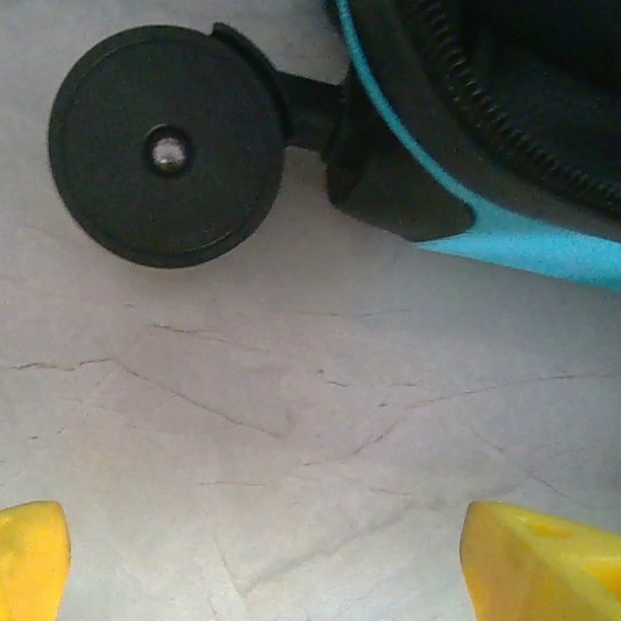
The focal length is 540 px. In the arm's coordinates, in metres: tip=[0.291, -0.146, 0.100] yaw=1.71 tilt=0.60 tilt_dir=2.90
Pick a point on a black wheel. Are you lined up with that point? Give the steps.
Black wheel: pixel (167, 133)
Going straight down, the gripper lands at: (201, 463)
Offset right in the image: about -0.014 m
Offset up in the image: about 0.086 m
Image right, in the arm's axes = (cos(yaw), sin(yaw)) = (cos(1.71), sin(1.71)) = (-0.139, 0.990)
Image up, in the arm's axes = (-sin(yaw), cos(yaw)) = (-0.990, -0.139)
Move = offset right * image right + offset up * image up = -0.014 * (-0.139, 0.990) + 0.086 * (-0.990, -0.139) = (-0.083, -0.026) m
Goal = tip + move = (0.291, -0.146) + (-0.083, -0.026) = (0.208, -0.172) m
Length of the move = sqrt((-0.083)^2 + (-0.026)^2) = 0.087 m
Lined up (within 0.02 m)? 0.087 >= 0.02, so no
